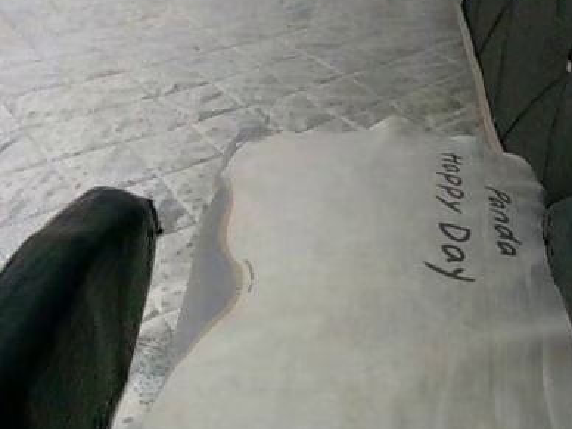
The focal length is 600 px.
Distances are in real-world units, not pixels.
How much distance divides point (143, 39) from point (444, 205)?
2.502 feet

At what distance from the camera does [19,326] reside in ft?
0.208

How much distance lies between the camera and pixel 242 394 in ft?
1.119

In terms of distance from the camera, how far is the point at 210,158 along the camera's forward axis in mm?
771

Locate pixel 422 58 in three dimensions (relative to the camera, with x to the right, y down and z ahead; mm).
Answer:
(234, -268, 1006)

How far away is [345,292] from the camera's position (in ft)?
1.230

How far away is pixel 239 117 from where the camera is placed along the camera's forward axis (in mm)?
848

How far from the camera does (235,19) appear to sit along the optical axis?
111.2cm

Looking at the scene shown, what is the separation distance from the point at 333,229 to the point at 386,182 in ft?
0.232

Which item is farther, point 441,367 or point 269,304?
point 269,304

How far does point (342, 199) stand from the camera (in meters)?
0.452

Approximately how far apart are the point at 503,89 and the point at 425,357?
1.946 feet

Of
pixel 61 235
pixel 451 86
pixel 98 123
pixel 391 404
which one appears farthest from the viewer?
pixel 451 86

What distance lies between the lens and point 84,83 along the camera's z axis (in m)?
0.913

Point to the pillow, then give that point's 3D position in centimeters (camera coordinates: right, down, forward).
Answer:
[381,313], at (5.7, 5.8, 35.9)

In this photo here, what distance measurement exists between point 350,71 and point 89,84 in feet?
1.339

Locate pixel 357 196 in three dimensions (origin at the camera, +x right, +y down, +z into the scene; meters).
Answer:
(0.054, -0.013, 0.454)

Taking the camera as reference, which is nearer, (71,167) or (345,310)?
(345,310)
